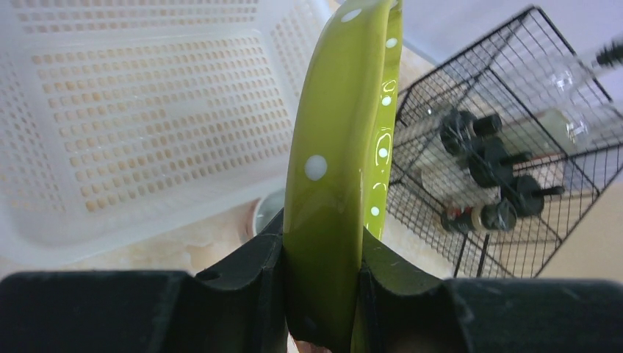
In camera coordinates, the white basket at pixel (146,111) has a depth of 35.9cm.
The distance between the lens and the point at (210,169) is 37.9cm.
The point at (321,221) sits 8.8cm from the camera.
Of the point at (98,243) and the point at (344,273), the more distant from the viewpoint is the point at (98,243).
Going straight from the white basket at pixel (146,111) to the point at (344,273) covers 35.2cm.
